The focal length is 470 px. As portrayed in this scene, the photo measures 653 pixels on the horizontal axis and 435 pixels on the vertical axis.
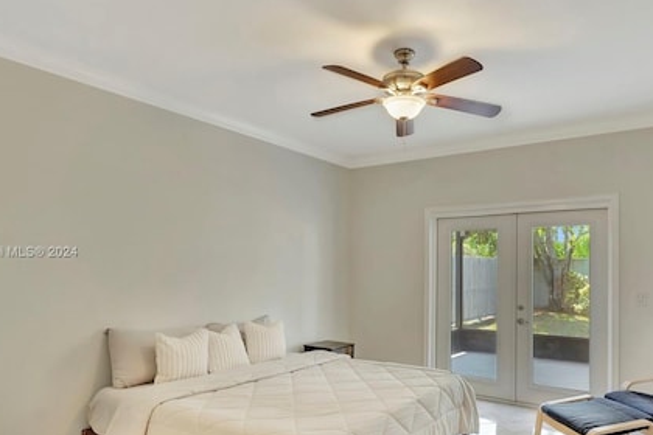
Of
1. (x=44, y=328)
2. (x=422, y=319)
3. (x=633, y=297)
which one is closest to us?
(x=44, y=328)

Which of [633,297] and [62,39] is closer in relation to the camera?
[62,39]

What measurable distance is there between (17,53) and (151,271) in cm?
162

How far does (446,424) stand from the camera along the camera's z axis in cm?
311

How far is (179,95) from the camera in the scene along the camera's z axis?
3.90 meters

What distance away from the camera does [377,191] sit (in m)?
5.62

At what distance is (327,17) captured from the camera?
8.50ft

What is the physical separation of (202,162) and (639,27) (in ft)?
10.9

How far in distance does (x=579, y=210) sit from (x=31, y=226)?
4.34 m

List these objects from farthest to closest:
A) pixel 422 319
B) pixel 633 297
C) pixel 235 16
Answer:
pixel 422 319, pixel 633 297, pixel 235 16

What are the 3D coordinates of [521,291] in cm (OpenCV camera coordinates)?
(195, 74, 449)

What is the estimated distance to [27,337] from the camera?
3.10 meters

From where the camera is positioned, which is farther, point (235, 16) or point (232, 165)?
point (232, 165)

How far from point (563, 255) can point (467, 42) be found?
2511 mm

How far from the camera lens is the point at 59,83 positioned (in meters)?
3.38

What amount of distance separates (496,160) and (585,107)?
1093 mm

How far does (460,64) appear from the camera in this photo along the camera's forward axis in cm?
241

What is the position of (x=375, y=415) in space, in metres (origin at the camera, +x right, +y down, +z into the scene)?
(0.28, 1.12, 2.58)

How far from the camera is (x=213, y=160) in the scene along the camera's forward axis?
434cm

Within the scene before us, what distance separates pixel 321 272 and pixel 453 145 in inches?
79.6

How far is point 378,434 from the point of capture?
8.16 ft

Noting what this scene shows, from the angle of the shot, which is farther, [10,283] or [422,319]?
[422,319]

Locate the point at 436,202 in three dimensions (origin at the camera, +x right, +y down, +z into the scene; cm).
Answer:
(122, -16, 512)
